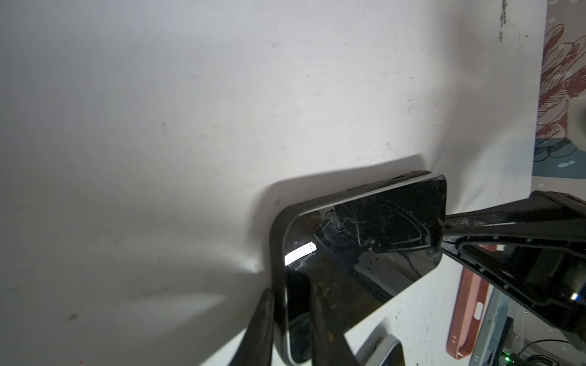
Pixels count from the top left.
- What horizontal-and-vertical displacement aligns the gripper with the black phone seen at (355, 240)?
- Just 33 mm to the right and 14 mm up.
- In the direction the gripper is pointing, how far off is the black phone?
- It's 18 mm.
